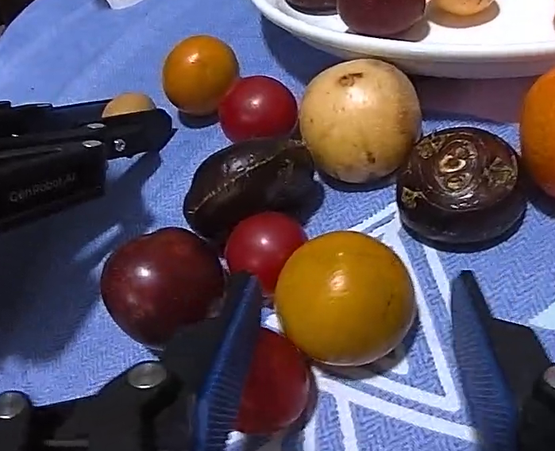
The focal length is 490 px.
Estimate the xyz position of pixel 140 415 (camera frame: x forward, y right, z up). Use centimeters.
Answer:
(7.4, -2.3, -3.1)

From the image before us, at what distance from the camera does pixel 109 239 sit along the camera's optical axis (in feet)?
0.664

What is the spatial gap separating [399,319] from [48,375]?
134 mm

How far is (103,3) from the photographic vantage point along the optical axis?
1.243ft

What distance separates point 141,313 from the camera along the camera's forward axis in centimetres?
14.0

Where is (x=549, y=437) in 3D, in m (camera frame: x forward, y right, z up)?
(0.064, 0.041, -0.035)

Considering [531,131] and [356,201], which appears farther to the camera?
[356,201]

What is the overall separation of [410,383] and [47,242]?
0.171 metres

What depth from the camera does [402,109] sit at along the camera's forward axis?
6.16 inches

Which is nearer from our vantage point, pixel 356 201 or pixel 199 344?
pixel 199 344

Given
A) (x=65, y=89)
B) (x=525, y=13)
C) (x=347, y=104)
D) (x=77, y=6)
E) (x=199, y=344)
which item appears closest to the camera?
(x=199, y=344)

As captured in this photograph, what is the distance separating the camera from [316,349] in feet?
0.405

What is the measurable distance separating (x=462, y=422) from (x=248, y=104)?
137 mm

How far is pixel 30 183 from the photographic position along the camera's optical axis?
139 millimetres

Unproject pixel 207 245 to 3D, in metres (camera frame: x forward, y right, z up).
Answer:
(0.153, -0.022, -0.007)

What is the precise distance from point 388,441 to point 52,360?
12.8 centimetres

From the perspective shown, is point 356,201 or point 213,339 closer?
point 213,339

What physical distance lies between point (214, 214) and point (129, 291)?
0.121 feet

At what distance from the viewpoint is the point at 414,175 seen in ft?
0.489

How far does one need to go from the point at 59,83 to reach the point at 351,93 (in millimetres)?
236

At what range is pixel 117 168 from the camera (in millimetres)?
230

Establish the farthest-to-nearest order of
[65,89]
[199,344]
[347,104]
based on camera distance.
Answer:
[65,89] → [347,104] → [199,344]

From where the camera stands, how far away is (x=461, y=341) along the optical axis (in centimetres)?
10.7
